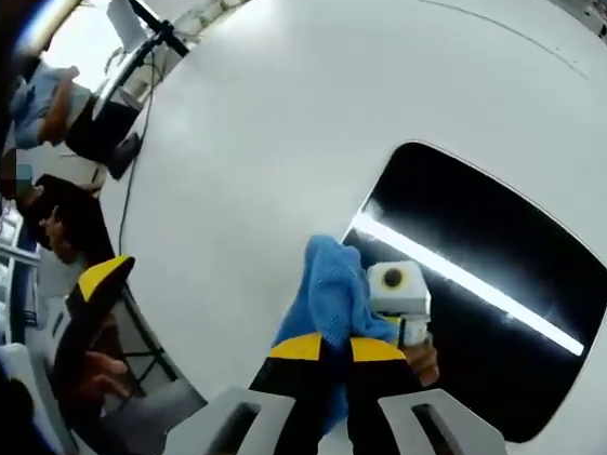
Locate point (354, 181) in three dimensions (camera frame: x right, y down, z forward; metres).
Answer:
(0.034, -0.032, 0.150)

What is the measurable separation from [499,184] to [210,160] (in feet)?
0.81

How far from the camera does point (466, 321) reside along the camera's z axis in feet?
0.33

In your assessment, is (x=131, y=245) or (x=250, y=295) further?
(x=131, y=245)

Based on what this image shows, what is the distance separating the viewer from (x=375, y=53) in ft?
0.56

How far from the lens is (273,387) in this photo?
6.3cm

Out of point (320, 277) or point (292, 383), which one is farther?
point (320, 277)

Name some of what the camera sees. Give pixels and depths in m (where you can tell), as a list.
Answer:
- dark rectangular mirror (487, 292)
- blue cleaning cloth (330, 292): 0.105 m
- round white table (292, 130): 0.180 m
- seated person (43, 216)

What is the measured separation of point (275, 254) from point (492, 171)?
0.17m

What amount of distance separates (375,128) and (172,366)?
0.30 m

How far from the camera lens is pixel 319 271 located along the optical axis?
0.11 meters

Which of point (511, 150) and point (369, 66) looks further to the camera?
point (369, 66)

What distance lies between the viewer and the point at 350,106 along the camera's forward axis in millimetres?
166

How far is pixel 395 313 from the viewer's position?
4.32 inches

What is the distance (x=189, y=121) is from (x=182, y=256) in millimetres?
179

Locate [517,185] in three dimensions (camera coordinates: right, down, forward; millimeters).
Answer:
(146, -31, 103)

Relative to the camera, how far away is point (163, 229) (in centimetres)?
22.1

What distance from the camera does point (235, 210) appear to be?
183 millimetres
